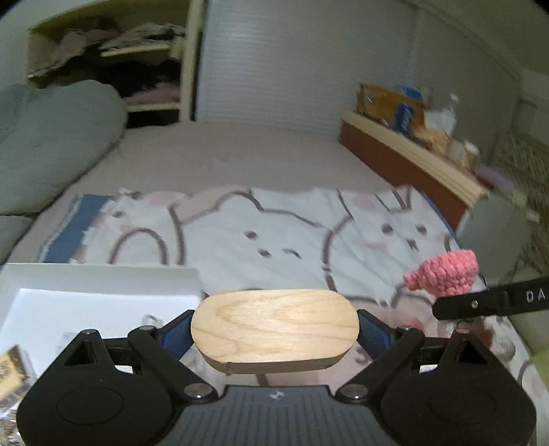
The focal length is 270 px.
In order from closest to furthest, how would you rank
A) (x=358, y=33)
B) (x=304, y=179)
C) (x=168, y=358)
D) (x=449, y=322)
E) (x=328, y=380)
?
(x=168, y=358)
(x=449, y=322)
(x=328, y=380)
(x=304, y=179)
(x=358, y=33)

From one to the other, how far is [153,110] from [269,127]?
0.512 meters

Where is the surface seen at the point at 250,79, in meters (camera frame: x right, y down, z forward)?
(-0.097, -0.594, 0.972)

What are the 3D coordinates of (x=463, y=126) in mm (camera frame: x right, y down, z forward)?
(1052, -579, 1146)

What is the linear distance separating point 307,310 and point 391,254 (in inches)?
14.50

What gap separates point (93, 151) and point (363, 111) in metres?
0.981

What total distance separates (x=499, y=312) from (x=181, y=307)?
324mm

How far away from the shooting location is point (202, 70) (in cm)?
92.1

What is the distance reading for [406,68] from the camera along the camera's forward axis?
3.229ft

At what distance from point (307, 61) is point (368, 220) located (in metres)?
0.806

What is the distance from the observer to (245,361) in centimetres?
10.8

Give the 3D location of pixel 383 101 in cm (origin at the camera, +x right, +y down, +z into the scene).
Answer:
(39.3, -45.6, 84.3)

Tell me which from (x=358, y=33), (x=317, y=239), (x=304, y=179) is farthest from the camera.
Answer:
(x=358, y=33)

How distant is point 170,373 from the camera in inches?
2.40

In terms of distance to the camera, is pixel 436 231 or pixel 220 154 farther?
pixel 220 154

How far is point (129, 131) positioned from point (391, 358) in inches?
43.49

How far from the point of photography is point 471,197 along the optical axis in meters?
0.427

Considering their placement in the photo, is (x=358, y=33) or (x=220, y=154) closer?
(x=220, y=154)

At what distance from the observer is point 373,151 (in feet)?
2.702

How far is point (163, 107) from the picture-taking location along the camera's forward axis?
0.952m

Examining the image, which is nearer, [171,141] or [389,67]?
[171,141]

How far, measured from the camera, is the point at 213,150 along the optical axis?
780mm

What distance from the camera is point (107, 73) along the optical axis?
954 mm
